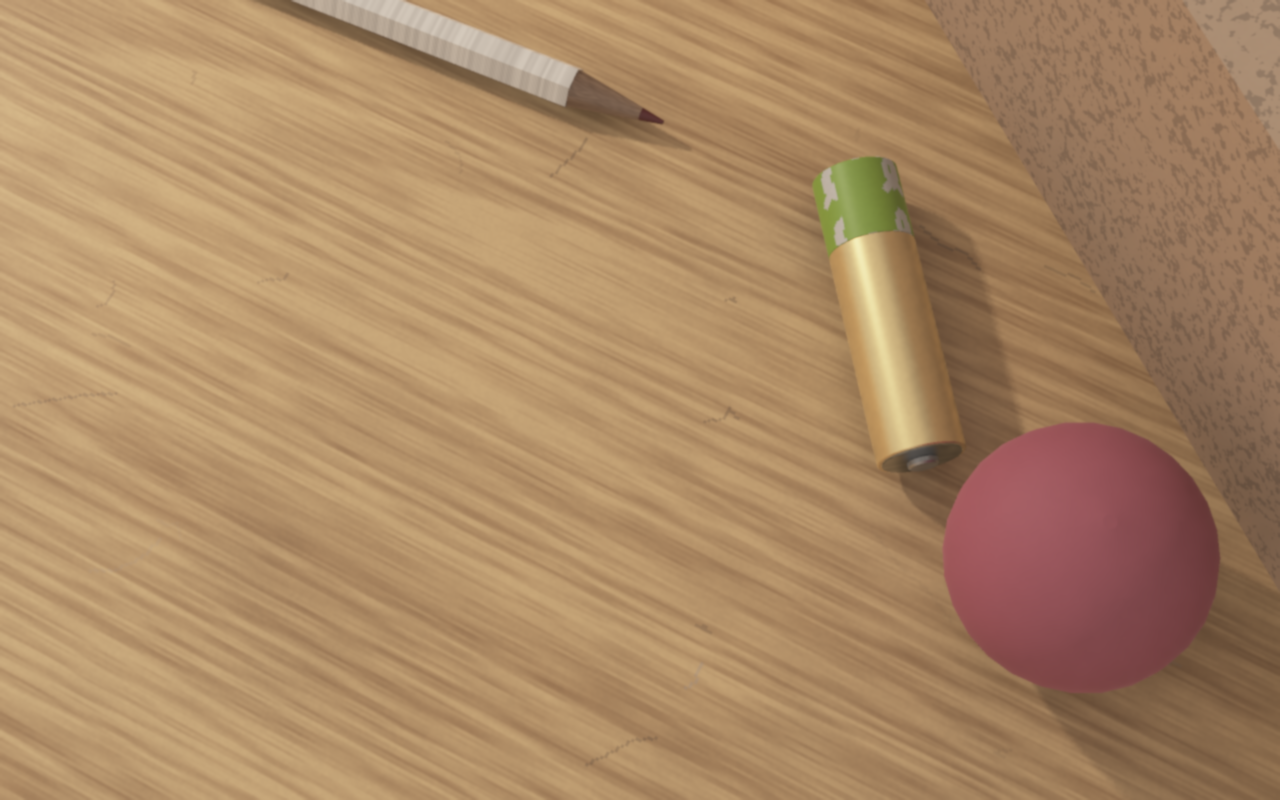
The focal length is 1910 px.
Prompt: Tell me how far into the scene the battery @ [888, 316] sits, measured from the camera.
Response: I'd estimate 30.0 centimeters.

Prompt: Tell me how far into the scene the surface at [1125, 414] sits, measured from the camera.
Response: I'd estimate 31.0 centimeters.

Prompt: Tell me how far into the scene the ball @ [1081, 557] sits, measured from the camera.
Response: I'd estimate 26.2 centimeters.

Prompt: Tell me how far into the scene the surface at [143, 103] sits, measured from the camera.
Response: I'd estimate 32.9 centimeters.

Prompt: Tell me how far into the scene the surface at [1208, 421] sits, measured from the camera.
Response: I'd estimate 29.8 centimeters.

